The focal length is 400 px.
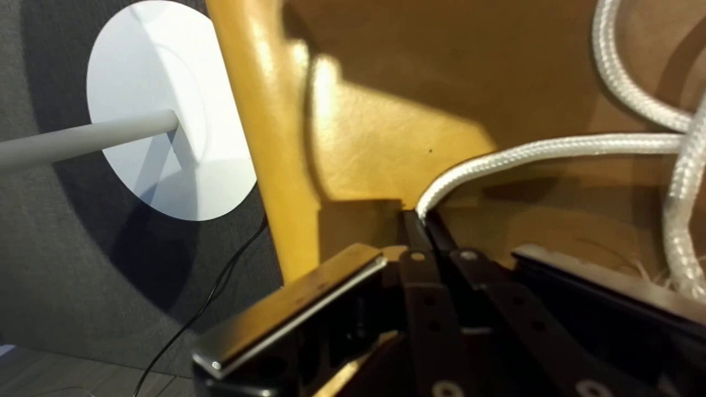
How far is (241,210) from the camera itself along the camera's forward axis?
1124 millimetres

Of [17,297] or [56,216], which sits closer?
[56,216]

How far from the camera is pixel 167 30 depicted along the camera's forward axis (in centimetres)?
100.6

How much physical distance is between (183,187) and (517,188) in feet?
3.77

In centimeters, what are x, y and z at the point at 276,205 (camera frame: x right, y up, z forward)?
(-3.5, -0.3, 18.6)

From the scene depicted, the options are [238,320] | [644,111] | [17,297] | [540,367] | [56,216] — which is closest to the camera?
[540,367]

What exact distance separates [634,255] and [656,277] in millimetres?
11

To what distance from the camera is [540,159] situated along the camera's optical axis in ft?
0.47

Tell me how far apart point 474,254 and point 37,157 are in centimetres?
89.4

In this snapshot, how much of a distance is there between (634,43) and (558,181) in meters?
0.05

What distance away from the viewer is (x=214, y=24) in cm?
16.7

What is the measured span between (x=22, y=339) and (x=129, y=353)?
0.61 metres

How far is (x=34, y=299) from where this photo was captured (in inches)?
63.92

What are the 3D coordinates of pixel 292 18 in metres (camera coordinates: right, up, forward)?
(-0.023, 0.069, 0.156)

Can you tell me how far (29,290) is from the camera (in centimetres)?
162.2

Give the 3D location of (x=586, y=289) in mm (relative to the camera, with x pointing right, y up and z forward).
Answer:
(62, -24, 108)

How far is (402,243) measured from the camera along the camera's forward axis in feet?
0.53

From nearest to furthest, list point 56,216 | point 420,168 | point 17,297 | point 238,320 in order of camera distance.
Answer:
point 238,320 < point 420,168 < point 56,216 < point 17,297

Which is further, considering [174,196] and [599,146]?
[174,196]

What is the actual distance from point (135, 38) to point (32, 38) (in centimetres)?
41.0

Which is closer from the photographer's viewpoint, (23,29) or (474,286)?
(474,286)

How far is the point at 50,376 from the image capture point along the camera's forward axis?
1.56m

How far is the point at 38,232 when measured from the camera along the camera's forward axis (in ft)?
4.89
